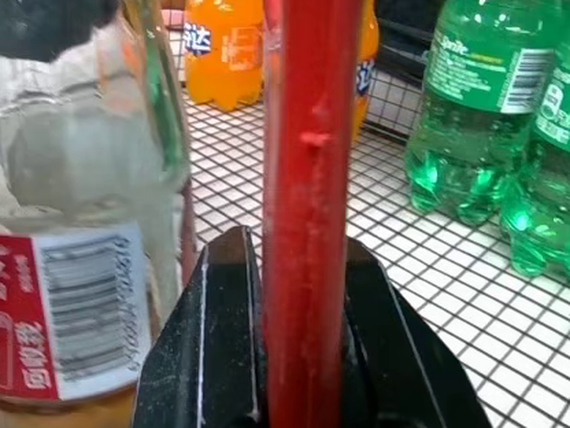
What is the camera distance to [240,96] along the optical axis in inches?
15.68

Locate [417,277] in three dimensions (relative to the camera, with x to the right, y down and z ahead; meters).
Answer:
(0.062, 0.030, 0.268)

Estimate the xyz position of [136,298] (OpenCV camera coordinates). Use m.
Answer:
(-0.029, 0.016, 0.103)

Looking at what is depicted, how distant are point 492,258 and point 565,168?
62mm

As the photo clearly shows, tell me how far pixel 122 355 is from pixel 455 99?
22.5cm

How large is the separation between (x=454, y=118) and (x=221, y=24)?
174 millimetres

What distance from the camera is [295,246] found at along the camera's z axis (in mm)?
56

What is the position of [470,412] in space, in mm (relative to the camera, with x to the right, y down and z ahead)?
(20, 22, 64)

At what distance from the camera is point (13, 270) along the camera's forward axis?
0.091m

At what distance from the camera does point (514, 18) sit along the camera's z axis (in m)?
0.257

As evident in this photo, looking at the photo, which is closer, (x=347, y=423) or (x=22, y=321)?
(x=347, y=423)

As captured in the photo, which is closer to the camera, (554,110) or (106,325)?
(106,325)

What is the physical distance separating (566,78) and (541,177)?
45mm

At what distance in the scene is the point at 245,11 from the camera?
0.369 m

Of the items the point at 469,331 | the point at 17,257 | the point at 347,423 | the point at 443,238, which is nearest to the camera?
the point at 347,423

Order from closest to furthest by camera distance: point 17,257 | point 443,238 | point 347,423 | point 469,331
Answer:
point 347,423 < point 17,257 < point 469,331 < point 443,238

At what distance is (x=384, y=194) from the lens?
1.094 feet

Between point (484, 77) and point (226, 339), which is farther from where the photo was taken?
point (484, 77)

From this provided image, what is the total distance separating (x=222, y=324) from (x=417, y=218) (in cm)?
25.9

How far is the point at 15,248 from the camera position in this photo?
0.295 ft

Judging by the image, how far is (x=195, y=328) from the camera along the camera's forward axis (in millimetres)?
69

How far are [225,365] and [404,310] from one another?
25 mm

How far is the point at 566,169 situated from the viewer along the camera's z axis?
0.247 meters
